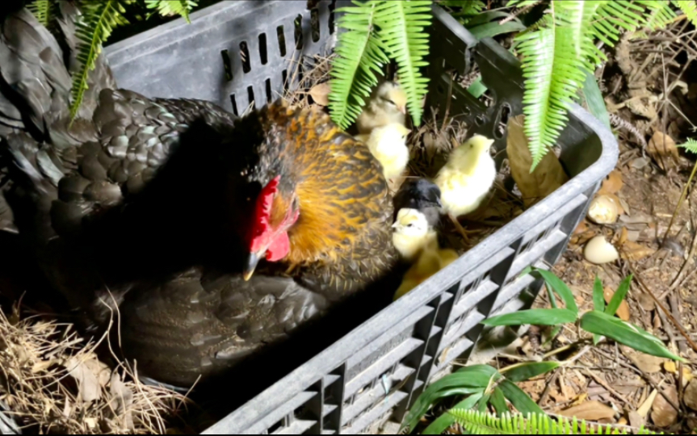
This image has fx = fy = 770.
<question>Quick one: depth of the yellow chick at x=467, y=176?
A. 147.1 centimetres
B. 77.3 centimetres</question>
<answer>B</answer>
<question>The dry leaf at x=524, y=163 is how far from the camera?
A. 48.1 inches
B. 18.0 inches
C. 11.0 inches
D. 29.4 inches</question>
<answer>D</answer>
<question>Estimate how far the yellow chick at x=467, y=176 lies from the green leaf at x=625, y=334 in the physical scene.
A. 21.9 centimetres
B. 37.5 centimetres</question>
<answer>A</answer>
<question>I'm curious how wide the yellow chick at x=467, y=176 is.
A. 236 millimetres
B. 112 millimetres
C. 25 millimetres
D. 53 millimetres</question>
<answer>D</answer>
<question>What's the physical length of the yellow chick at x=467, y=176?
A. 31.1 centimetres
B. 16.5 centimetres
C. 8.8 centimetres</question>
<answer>C</answer>
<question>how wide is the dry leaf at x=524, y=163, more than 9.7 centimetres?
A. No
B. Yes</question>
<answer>A</answer>
